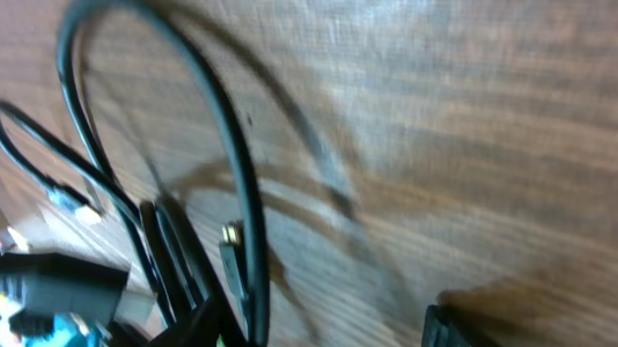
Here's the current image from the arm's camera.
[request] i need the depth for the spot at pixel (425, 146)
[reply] about 75 mm
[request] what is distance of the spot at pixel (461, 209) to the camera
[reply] about 77 mm
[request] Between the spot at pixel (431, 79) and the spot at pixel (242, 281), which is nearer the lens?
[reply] the spot at pixel (431, 79)
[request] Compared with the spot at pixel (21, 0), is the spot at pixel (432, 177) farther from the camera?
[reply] no
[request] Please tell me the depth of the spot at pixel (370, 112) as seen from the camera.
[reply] about 80 mm
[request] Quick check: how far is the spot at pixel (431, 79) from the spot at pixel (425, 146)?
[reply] about 14 mm
